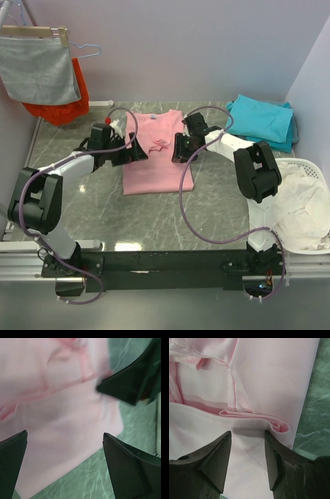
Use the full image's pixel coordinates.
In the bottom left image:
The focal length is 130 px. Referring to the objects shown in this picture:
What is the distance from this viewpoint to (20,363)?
0.596 feet

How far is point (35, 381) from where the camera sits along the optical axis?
19.9cm

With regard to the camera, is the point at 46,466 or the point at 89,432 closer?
the point at 46,466

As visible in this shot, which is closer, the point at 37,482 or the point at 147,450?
the point at 37,482

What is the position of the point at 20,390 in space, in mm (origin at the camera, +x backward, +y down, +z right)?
(-187, -41, -88)

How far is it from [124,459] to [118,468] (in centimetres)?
1.7

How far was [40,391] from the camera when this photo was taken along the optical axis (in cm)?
20.7

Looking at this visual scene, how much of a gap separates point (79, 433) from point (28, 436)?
0.109 meters

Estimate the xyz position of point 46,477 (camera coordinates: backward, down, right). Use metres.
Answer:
(-0.237, 0.109, -0.063)

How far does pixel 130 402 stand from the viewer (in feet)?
0.763

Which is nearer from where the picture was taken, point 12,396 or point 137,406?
point 12,396

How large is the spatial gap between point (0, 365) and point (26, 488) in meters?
0.195

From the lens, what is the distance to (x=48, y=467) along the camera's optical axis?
23.6cm

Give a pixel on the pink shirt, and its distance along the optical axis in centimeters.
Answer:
[47,388], 21.5 centimeters

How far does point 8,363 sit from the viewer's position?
17.1 cm

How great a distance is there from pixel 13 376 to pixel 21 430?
8.0cm

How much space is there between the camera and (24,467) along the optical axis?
206 mm

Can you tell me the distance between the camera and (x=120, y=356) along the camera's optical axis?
0.334 m
